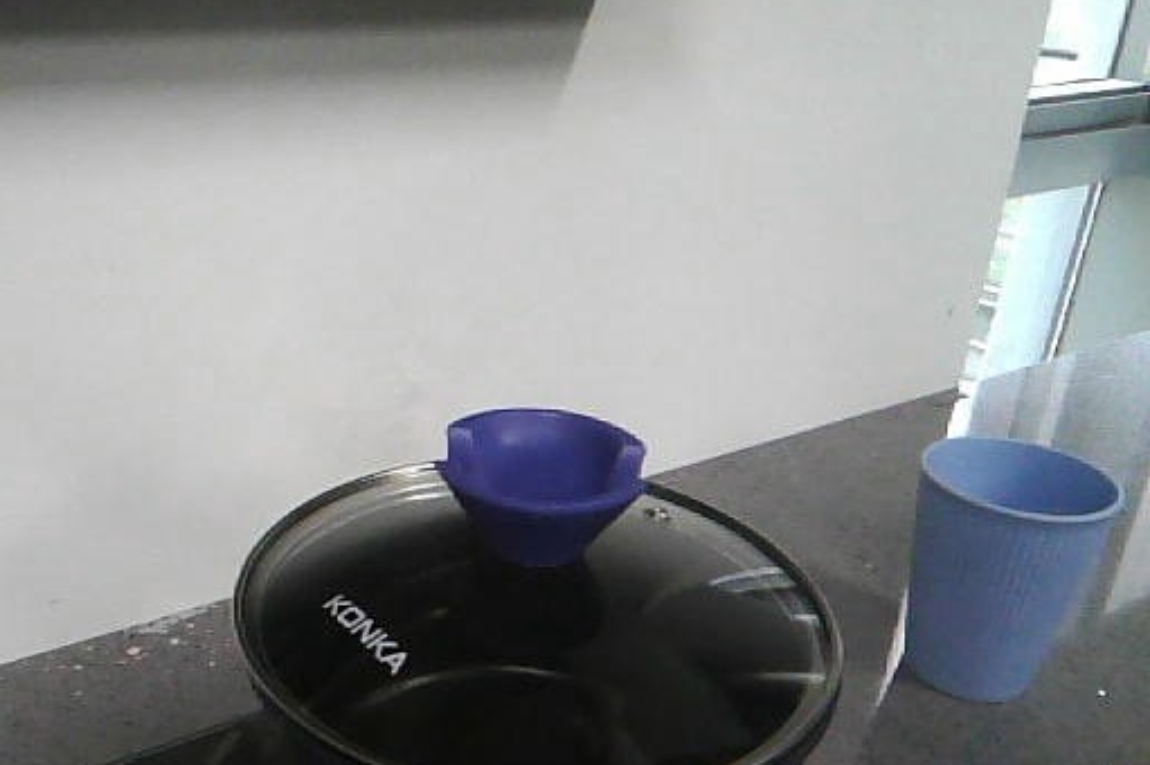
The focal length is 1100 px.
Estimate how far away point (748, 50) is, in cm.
61.0
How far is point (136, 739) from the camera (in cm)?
48.2
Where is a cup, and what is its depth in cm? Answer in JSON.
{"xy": [1011, 516], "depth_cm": 46.1}
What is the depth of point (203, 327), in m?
0.509
